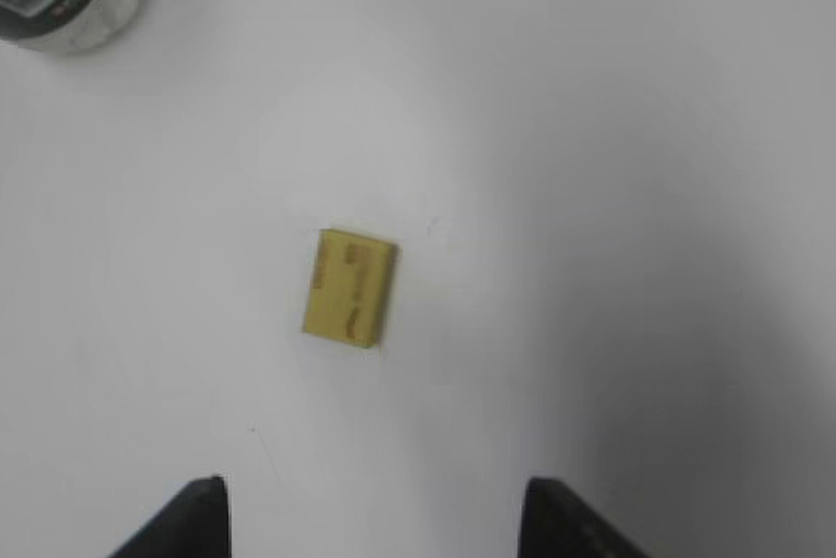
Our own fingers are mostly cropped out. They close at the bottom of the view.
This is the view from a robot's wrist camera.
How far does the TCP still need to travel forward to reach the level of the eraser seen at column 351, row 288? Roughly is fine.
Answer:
10 centimeters along the approach axis.
